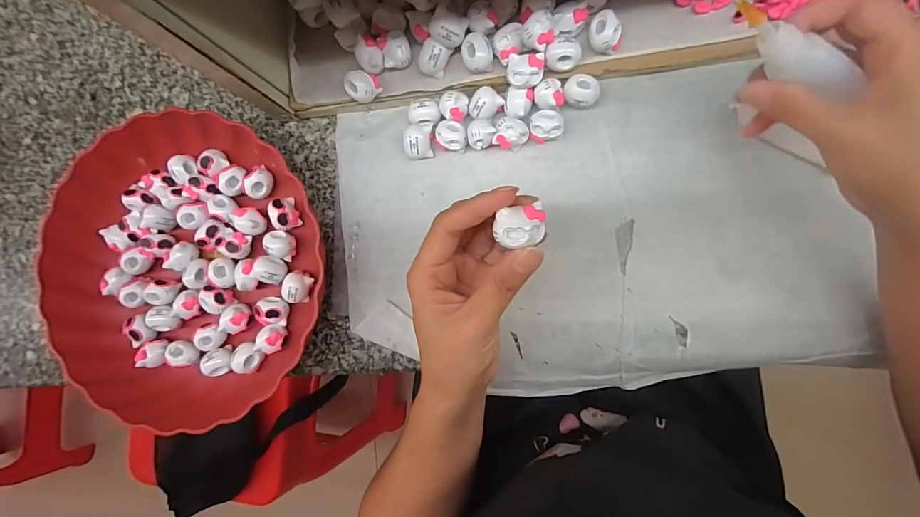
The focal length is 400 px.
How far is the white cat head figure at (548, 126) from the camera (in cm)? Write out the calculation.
Edges: (528, 126), (564, 126)
Real size: about 2.7 cm
Size in the image = 564 - 528 = 36 px
Depth = focal length * real size / size in the image = 400 * 2.7 / 36 = 30.0 cm
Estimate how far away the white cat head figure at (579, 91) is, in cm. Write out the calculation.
Edges: (563, 90), (600, 90)
Real size: about 2.7 cm
Size in the image = 600 - 563 = 37 px
Depth = focal length * real size / size in the image = 400 * 2.7 / 37 = 29.2 cm
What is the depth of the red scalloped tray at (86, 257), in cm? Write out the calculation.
Edges: (174, 107), (174, 434)
Real size: about 27.1 cm
Size in the image = 434 - 107 = 327 px
Depth = focal length * real size / size in the image = 400 * 27.1 / 327 = 33.1 cm
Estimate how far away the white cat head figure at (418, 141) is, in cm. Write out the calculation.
Edges: (418, 123), (418, 159)
Real size: about 2.8 cm
Size in the image = 159 - 123 = 36 px
Depth = focal length * real size / size in the image = 400 * 2.8 / 36 = 31.1 cm
